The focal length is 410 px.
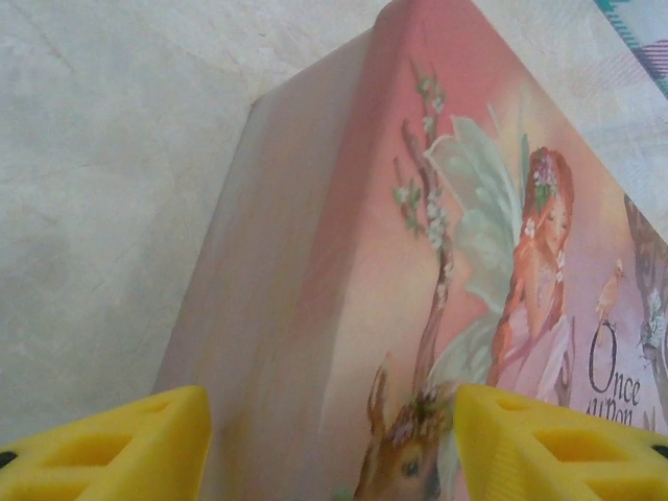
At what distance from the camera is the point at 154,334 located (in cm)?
13.7

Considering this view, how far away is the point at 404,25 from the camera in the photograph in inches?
3.49

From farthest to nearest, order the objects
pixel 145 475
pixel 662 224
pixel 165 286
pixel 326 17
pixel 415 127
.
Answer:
1. pixel 662 224
2. pixel 326 17
3. pixel 165 286
4. pixel 415 127
5. pixel 145 475

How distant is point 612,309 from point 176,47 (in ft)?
0.622

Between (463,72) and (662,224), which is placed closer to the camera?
(463,72)

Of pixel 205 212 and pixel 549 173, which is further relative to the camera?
pixel 205 212

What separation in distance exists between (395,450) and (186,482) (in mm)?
42

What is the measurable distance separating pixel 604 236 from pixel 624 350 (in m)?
0.051

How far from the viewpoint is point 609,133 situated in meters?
0.382

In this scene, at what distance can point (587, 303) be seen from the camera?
14.4 cm

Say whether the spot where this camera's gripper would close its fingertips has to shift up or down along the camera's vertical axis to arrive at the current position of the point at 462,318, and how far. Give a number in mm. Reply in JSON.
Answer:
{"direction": "up", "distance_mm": 19}

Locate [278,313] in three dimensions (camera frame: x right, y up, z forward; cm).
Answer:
(-1.1, -1.4, 9.0)

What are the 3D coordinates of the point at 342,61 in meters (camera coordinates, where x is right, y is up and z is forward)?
(0.004, 0.050, 0.107)

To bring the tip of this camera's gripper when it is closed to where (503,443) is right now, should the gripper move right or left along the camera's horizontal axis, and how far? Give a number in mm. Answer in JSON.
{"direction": "right", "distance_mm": 29}

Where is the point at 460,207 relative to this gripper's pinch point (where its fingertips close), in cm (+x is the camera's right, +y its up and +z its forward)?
(3.1, 4.6, 0.4)

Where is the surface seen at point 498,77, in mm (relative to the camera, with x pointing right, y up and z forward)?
(45, 46, 108)

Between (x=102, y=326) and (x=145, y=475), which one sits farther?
(x=102, y=326)

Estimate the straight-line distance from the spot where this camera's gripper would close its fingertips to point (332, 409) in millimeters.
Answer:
21

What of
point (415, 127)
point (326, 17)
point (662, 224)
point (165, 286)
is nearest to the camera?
point (415, 127)

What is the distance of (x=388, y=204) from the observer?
0.083m

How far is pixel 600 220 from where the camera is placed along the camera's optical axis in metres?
0.151

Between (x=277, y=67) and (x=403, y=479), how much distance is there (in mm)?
151

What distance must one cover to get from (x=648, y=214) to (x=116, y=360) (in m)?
0.542

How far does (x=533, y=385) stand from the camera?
0.394ft

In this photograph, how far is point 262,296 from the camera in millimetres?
99

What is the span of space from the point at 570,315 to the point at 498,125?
0.071m

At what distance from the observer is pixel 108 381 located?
0.128m
